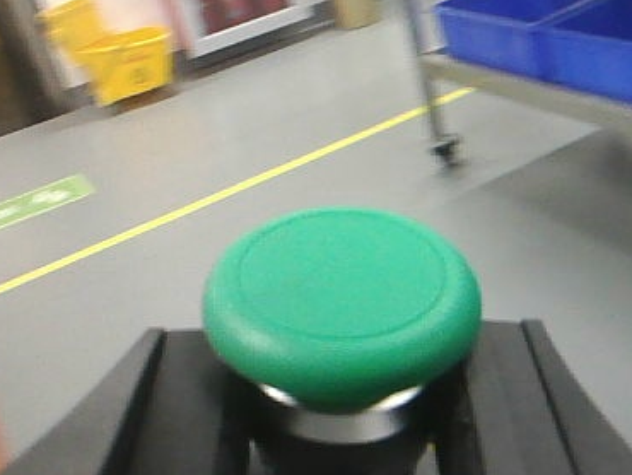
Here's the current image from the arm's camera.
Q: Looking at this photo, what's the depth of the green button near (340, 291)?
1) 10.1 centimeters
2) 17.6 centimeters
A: 1
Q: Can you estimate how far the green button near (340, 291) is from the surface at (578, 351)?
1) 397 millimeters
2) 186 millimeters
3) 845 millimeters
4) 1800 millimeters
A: 4
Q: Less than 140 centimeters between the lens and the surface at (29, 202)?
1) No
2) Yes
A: 1
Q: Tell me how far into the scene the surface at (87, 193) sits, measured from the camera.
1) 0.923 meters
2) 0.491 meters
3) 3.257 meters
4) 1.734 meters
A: 3
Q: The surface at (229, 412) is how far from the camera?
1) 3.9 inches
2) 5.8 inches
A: 1
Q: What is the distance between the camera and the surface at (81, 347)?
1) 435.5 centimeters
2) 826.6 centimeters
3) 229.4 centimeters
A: 3
